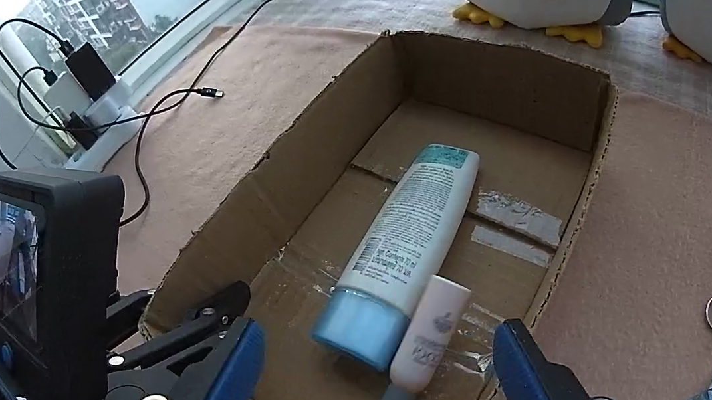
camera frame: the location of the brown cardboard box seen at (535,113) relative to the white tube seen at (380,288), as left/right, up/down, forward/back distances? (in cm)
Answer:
10.5 right; 10.4 up; 5.8 forward
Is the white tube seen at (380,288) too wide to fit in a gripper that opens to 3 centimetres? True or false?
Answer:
True
